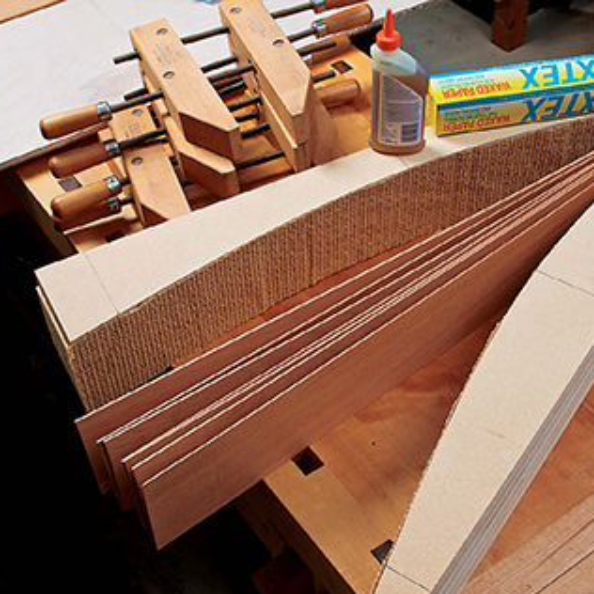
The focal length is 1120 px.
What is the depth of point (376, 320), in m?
1.293
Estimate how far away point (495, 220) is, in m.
1.368
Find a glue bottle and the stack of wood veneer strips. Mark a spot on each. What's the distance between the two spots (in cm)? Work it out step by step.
Glue bottle: pixel (397, 94), depth: about 137.2 cm
Stack of wood veneer strips: pixel (337, 348), depth: about 128.1 cm
Gap in the image plane: about 31.6 cm
Depth gap = 137.2 - 128.1 = 9.1 cm
Straight-line distance = sqrt(gap in the image plane^2 + depth gap^2) = sqrt(31.6^2 + 9.1^2) = 32.9 cm
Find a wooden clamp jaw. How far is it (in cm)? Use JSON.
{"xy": [185, 89], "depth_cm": 148.3}
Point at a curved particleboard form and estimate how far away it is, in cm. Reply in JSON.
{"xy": [297, 239], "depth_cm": 139.5}
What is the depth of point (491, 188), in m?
1.518
